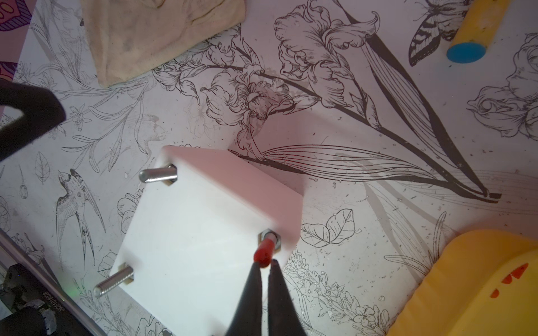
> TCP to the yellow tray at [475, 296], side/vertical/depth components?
right 147 mm; down 48 mm; forward 18 mm
